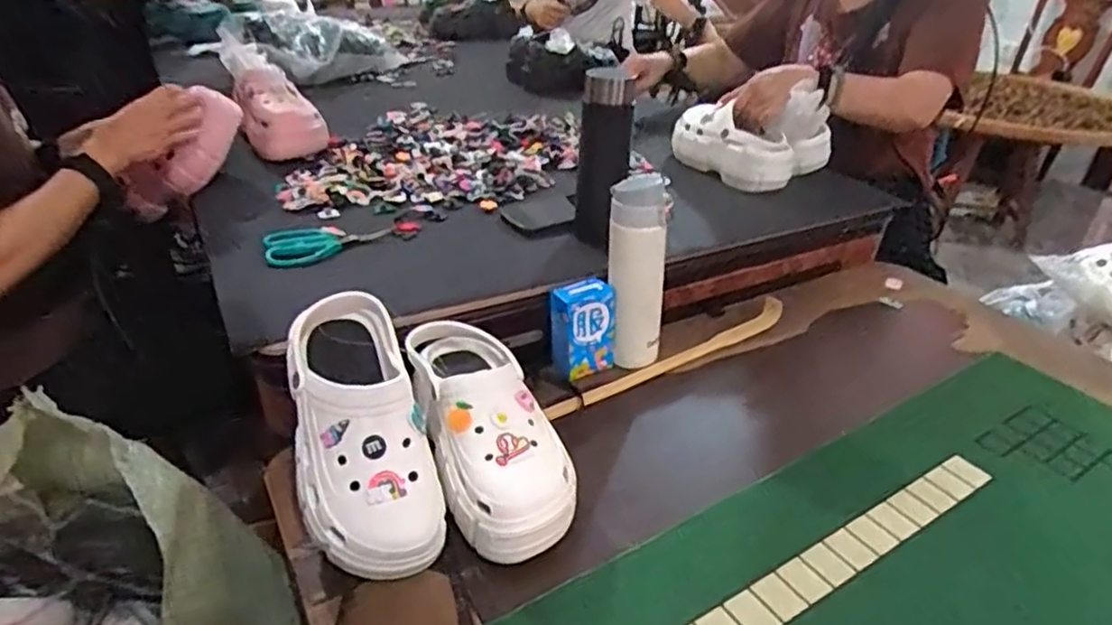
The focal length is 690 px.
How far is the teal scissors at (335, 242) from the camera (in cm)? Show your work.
Opposite edges: (264, 247), (393, 232)
Actual size across the view ≈ 15.9 cm
Size in the image = √((393 − 264)² + (247 − 232)²) = 130 px
Distance = focal length × actual size ÷ size in the image = 690 × 15.9 ÷ 130 = 84.4 cm
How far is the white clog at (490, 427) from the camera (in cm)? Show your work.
Opposite edges: (427, 322), (542, 553)
Actual size across the view ≈ 24.0 cm
Size in the image = √((542 − 427)² + (553 − 322)²) = 258 px
Distance = focal length × actual size ÷ size in the image = 690 × 24.0 ÷ 258 = 64.2 cm
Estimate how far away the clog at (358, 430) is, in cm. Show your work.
Opposite edges: (317, 301), (393, 579)
Actual size across the view ≈ 24.0 cm
Size in the image = √((393 − 317)² + (579 − 301)²) = 288 px
Distance = focal length × actual size ÷ size in the image = 690 × 24.0 ÷ 288 = 57.5 cm
